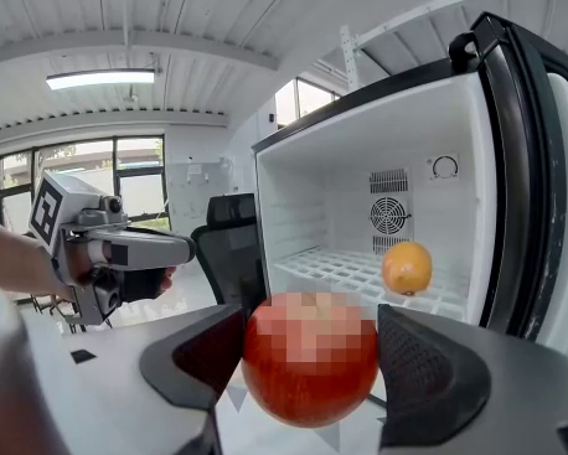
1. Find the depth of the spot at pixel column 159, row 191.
Close to 3.091 m.
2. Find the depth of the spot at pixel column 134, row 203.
Close to 2.917 m.
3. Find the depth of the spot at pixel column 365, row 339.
Close to 0.078 m.
